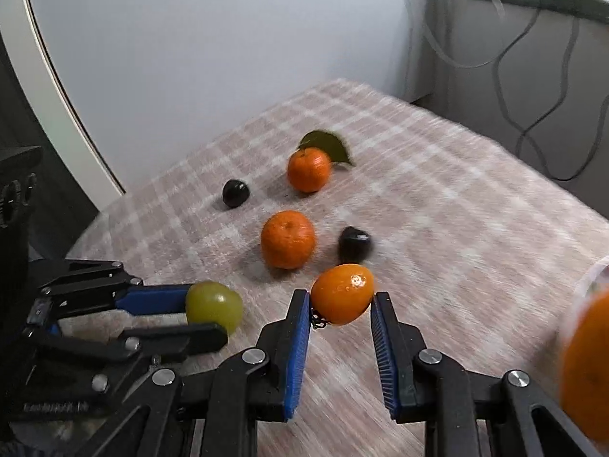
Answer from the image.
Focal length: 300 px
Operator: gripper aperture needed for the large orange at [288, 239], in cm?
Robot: About 3.6 cm.
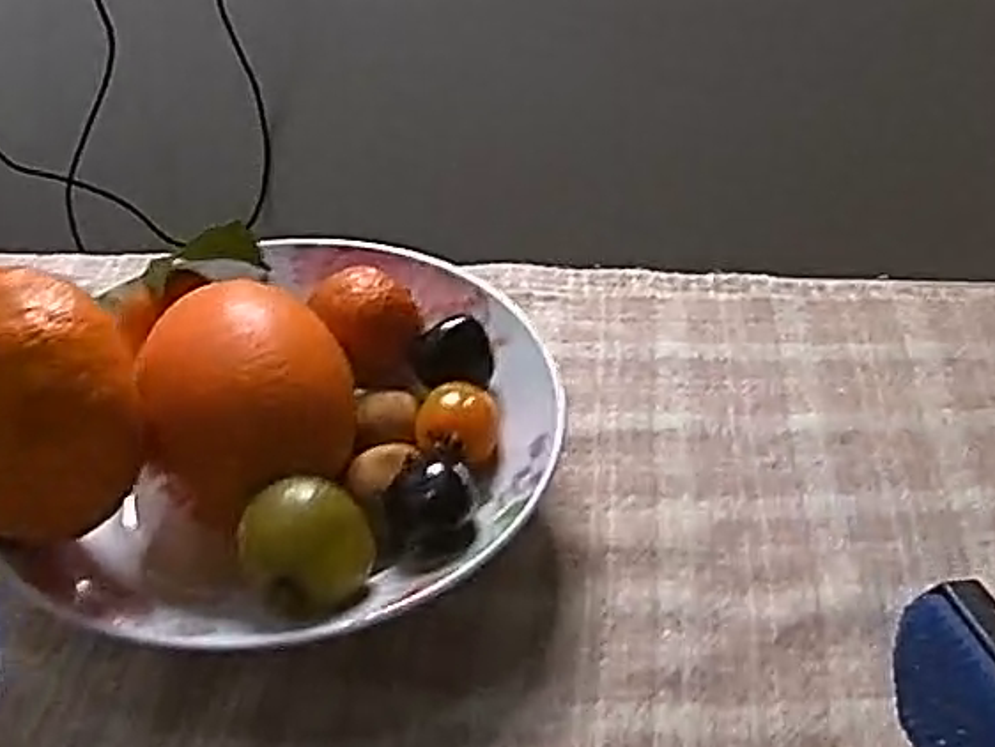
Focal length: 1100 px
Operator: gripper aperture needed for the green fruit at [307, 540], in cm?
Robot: About 3.4 cm.
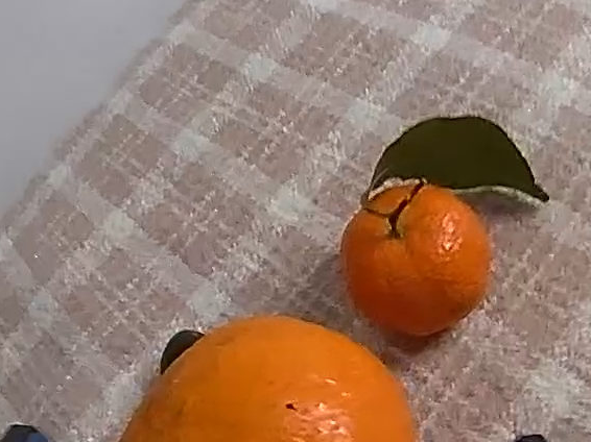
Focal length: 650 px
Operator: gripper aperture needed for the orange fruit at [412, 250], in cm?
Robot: About 3.6 cm.
